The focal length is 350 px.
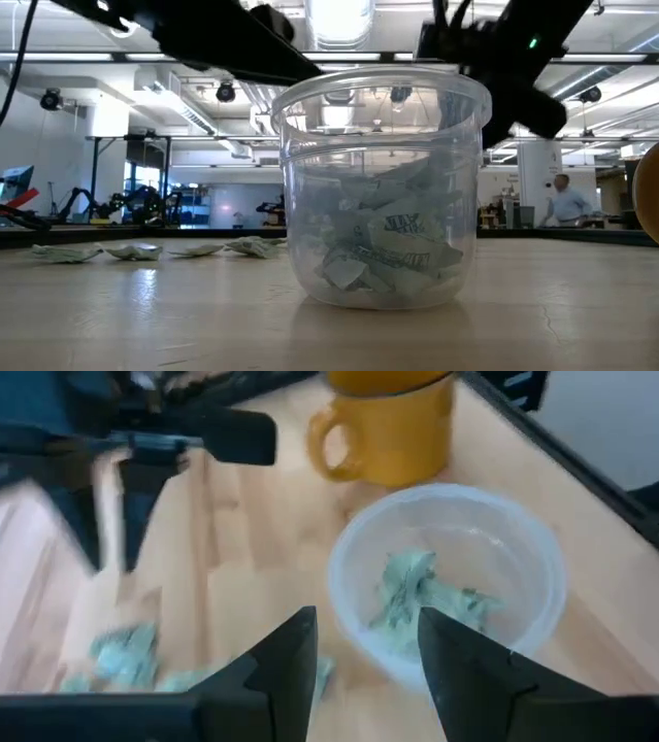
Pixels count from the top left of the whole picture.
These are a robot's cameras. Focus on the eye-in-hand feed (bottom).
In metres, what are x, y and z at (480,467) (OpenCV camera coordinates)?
(0.135, -0.080, 0.308)

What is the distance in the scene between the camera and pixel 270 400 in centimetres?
46.6

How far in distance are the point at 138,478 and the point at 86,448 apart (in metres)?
0.05

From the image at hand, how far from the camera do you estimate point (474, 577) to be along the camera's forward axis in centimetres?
21.8

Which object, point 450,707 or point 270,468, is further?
point 270,468

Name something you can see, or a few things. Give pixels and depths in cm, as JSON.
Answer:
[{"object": "cup", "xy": [407, 445], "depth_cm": 28.1}]

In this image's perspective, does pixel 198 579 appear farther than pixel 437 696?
Yes

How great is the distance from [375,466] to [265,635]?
0.17 meters

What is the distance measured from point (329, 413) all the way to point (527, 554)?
7.17 inches

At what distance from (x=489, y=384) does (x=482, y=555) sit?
10.63 inches

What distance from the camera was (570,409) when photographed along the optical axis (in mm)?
1487

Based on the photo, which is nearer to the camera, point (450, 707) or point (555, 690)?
point (555, 690)

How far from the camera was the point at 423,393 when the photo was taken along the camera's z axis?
24.6cm

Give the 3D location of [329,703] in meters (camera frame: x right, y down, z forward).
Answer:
(0.000, 0.092, 0.217)

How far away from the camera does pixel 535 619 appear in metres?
0.14

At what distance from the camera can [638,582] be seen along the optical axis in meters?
0.22

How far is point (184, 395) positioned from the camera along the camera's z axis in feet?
1.56

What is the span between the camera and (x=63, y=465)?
0.589 feet
